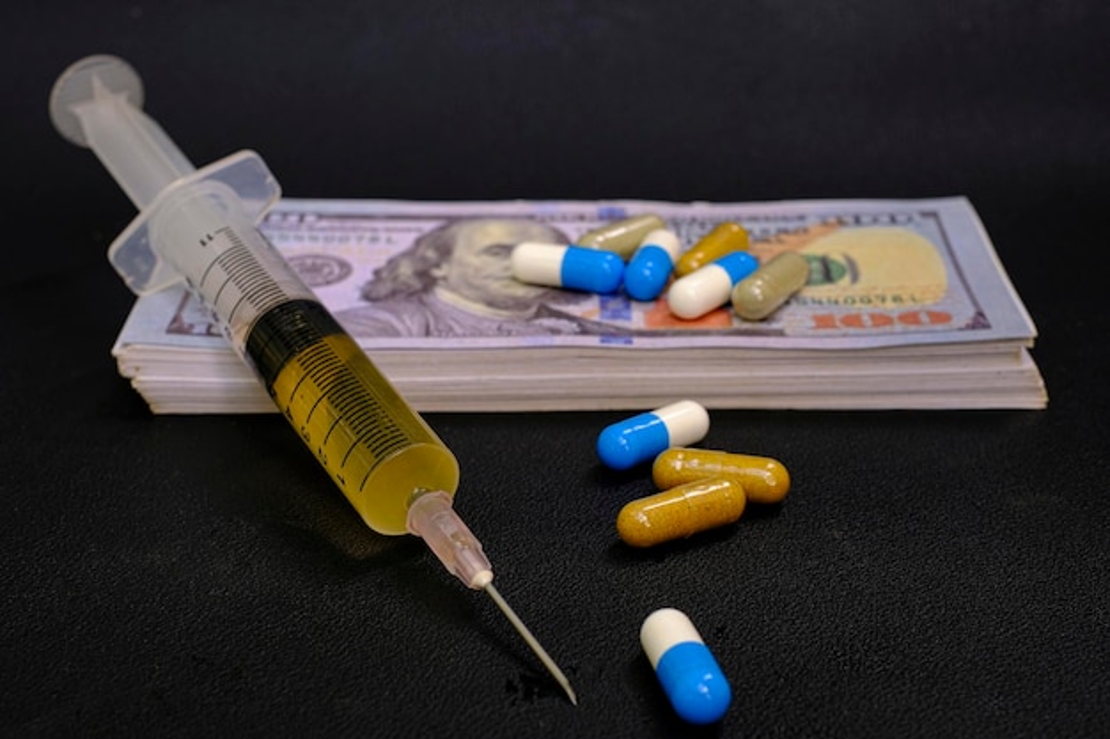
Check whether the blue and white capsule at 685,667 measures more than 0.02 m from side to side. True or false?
False
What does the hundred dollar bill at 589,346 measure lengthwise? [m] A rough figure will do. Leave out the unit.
0.16
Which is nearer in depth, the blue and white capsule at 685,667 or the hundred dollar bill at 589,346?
blue and white capsule
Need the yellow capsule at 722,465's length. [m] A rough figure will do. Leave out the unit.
0.02
